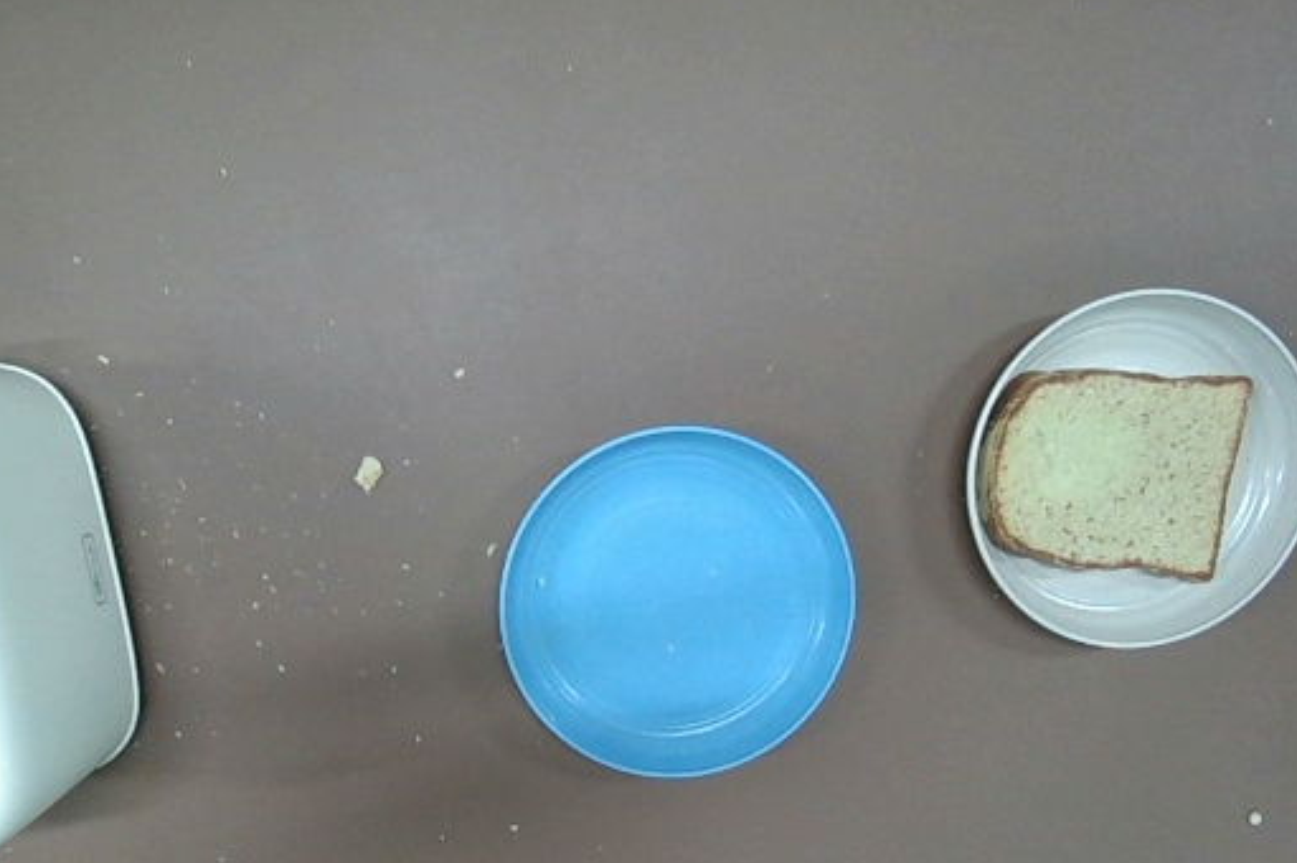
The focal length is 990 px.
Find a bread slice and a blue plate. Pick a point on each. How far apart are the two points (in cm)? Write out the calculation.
Bread slice: at (1105, 468), depth ~ 54.3 cm
Blue plate: at (678, 585), depth ~ 56.5 cm
Difference in the image plane ~ 24.3 cm
Depth difference = 56.5 - 54.3 = 2.2 cm
Total distance = sqrt(difference in the image plane**2 + depth difference**2) = sqrt(24.3**2 + 2.2**2) = 24.4 cm
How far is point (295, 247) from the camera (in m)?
0.535
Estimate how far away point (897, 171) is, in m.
0.537
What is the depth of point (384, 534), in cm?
56.1
